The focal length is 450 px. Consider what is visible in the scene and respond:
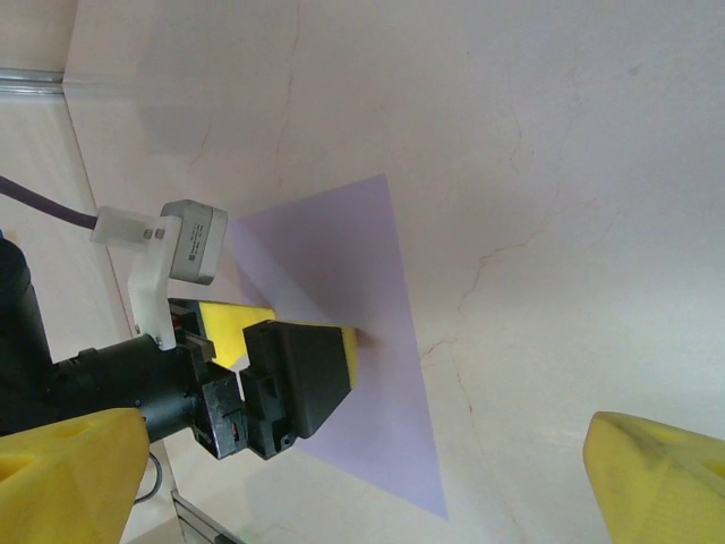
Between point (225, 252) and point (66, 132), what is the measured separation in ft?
1.894

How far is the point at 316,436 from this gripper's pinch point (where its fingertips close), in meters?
0.267

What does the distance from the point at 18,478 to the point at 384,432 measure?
0.760ft

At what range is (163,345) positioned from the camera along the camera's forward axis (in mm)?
228

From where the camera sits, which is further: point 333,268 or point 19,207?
point 19,207

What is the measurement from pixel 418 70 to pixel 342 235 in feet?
0.334

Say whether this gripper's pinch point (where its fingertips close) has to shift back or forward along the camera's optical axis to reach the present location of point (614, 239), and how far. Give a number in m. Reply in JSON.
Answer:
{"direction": "forward", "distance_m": 0.060}

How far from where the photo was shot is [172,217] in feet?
0.746

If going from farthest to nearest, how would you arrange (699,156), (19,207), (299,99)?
(19,207), (299,99), (699,156)

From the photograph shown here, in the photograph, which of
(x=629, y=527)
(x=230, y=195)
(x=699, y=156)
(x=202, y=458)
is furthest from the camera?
(x=202, y=458)

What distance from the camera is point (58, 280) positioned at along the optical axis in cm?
72.2

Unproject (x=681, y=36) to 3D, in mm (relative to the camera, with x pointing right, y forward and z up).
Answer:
(94, 129, 69)

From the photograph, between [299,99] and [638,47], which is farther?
[299,99]

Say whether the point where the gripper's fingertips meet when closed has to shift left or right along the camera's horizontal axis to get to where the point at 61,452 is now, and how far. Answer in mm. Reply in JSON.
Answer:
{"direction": "left", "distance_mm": 50}

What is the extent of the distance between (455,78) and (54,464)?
18.5cm

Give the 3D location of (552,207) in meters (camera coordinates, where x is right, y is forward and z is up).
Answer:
(0.073, 0.168, 0.024)

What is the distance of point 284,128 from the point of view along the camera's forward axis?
0.286m

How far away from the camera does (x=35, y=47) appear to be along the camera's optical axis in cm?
65.7

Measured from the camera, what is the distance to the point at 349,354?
0.801 feet

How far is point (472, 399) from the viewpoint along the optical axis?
0.218m

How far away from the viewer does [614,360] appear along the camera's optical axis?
0.534ft

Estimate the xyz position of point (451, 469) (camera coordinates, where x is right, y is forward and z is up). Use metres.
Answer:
(0.049, 0.239, -0.107)

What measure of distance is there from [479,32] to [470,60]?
1.1 centimetres

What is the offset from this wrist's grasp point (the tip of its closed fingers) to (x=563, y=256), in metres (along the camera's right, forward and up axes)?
(0.076, 0.075, 0.039)

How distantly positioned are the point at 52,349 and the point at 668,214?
82.4cm

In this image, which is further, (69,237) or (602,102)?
(69,237)

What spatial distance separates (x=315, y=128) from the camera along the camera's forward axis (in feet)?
0.865
